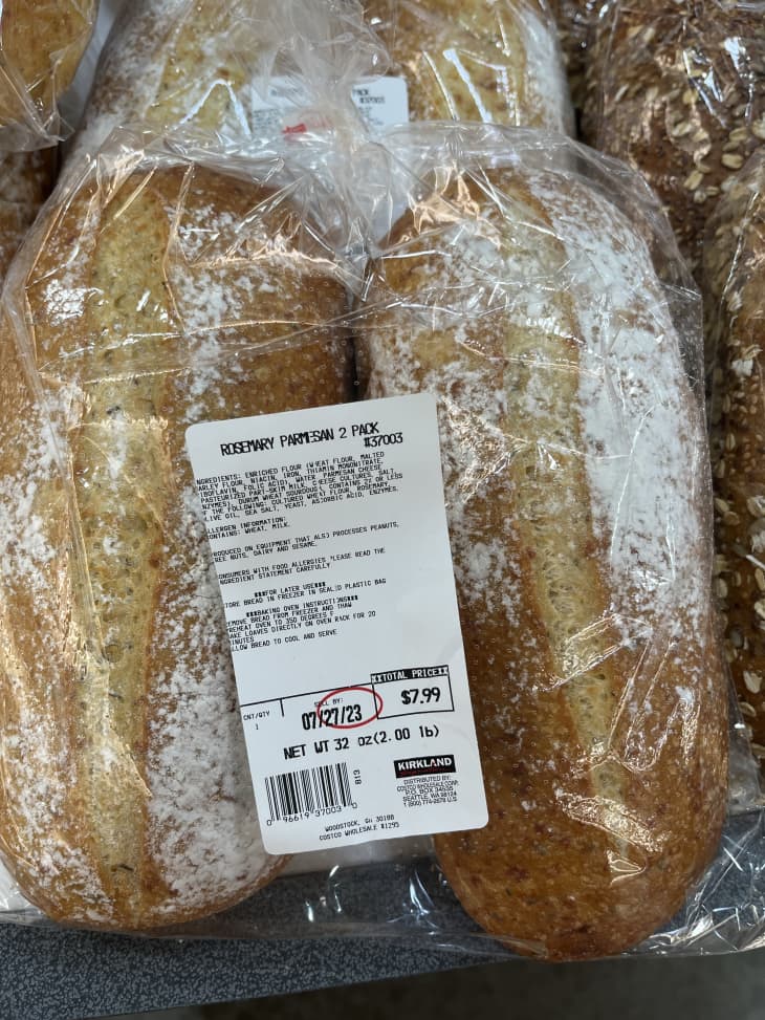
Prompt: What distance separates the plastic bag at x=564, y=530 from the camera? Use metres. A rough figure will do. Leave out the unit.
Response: 0.30

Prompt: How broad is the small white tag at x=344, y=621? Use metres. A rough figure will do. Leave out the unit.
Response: 0.06

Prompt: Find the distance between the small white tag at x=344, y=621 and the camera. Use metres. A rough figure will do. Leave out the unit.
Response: 0.29

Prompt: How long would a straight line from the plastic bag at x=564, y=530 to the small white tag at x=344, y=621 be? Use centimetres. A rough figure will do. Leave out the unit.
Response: 6

